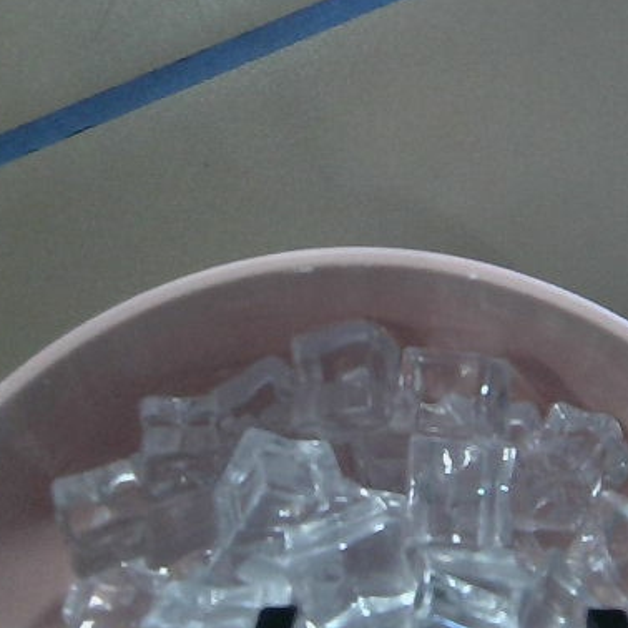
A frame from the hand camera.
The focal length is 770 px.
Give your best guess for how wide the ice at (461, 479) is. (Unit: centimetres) 2.4 centimetres, roughly.
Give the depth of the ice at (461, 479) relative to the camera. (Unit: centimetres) Maybe 18.0 centimetres.
